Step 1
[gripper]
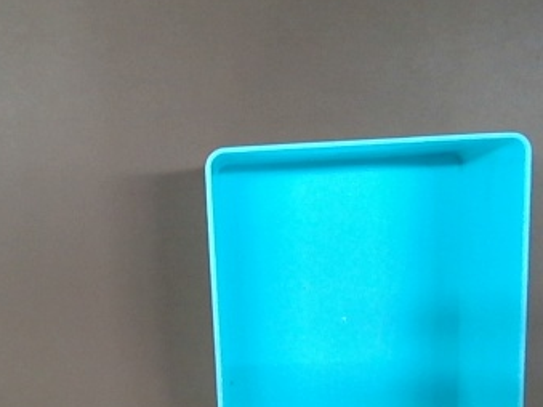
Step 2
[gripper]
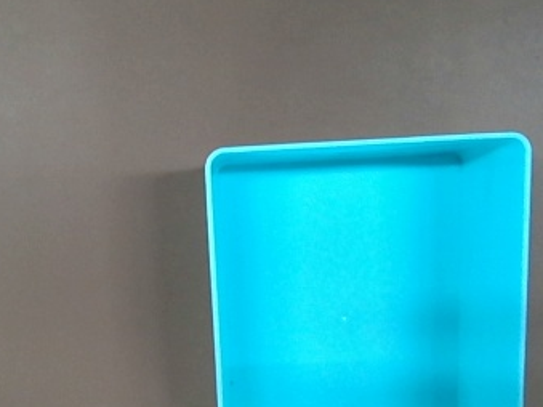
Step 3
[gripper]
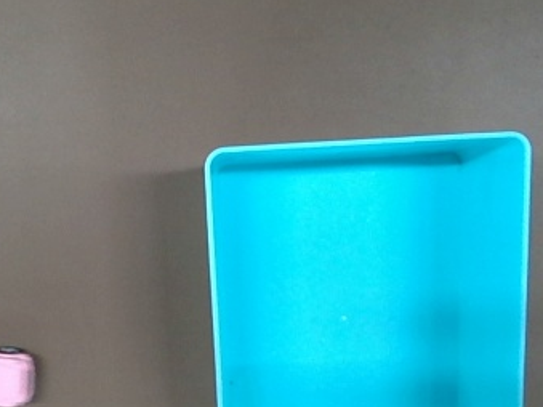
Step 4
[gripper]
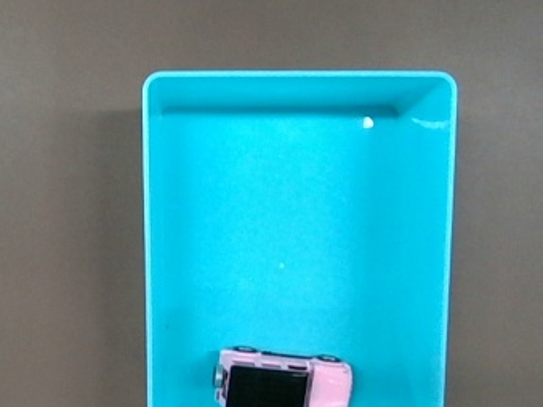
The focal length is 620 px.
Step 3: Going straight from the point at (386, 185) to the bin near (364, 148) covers 3.7 in.
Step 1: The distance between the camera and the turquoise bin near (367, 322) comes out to 23.1 in.
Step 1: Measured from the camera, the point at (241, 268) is 22.5 in away.
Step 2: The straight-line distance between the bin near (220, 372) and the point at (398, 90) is 11.6 in.
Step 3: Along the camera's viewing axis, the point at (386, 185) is 23.0 in out.
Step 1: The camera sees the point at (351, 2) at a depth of 22.6 in.
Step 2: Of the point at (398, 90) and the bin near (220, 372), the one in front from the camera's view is the bin near (220, 372).
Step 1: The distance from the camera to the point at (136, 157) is 22.0 in.
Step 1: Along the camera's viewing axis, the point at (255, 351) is 22.7 in out.
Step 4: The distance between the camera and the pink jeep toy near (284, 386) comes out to 21.1 in.
